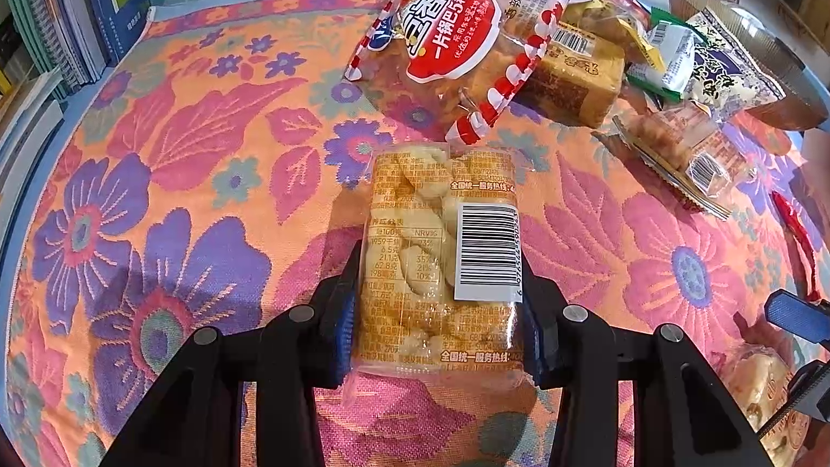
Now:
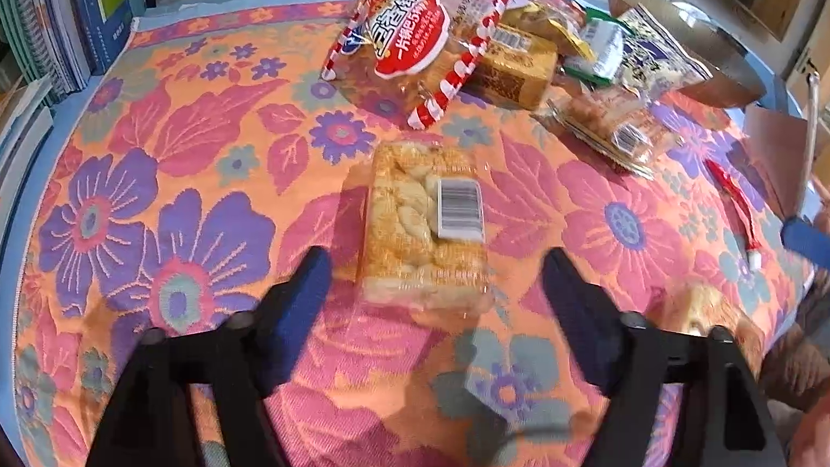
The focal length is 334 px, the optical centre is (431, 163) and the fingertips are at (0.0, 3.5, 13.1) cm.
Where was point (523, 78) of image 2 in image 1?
[586, 89]
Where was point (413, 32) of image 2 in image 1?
[454, 25]
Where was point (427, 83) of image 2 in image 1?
[471, 91]
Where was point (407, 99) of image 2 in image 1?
[445, 108]
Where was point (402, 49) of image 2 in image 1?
[440, 46]
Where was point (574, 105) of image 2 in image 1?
[645, 125]
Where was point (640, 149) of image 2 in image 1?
[716, 183]
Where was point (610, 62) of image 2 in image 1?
[681, 74]
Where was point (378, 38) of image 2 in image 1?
[411, 31]
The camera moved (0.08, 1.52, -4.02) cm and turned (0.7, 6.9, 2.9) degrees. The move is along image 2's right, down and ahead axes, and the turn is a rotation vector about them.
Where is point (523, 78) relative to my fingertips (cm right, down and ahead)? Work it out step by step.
In image 1: (586, 89)
Lens distortion: too large to triangulate
Depth by eye ~ 22.4 cm
Right of the camera ~ 6.5 cm
Down from the camera ~ -6.0 cm
From the fingertips = (right, down, depth) - fingertips = (6.5, -6.0, 22.4) - (0.0, 3.5, 13.1) = (6.5, -9.5, 9.3) cm
Would closing now pinch that exact spot? no
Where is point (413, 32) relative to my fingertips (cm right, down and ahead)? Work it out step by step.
In image 1: (454, 25)
Lens distortion: small
Corrected for the turn = (454, 25) rotated by (-0.7, -6.9, -2.9) degrees = (407, 30)
Disparity in x = 407 - 413 = -6 px, too small to triangulate
Depth by eye ~ 19.1 cm
Right of the camera ~ -1.1 cm
Down from the camera ~ -8.0 cm
From the fingertips = (right, down, depth) - fingertips = (-1.1, -8.0, 19.1) - (0.0, 3.5, 13.1) = (-1.1, -11.5, 6.0) cm
Would closing now pinch that exact spot? no
